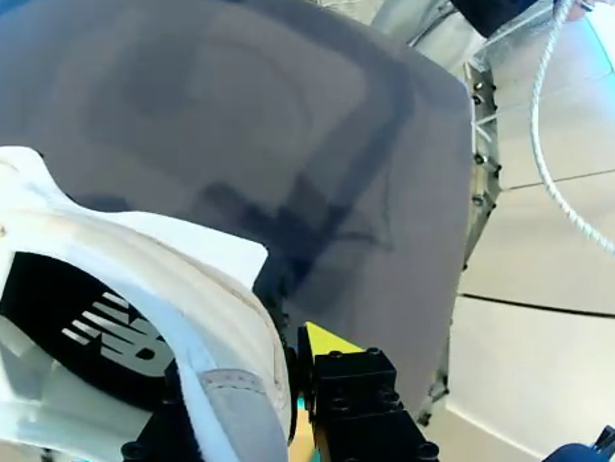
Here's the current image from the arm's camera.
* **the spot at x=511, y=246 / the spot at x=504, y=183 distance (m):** 0.59
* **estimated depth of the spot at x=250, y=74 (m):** 0.39
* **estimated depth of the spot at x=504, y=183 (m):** 1.53
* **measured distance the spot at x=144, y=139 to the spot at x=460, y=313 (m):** 1.52
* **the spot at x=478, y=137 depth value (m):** 1.62
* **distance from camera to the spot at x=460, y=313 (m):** 1.28
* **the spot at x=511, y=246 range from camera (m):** 1.17
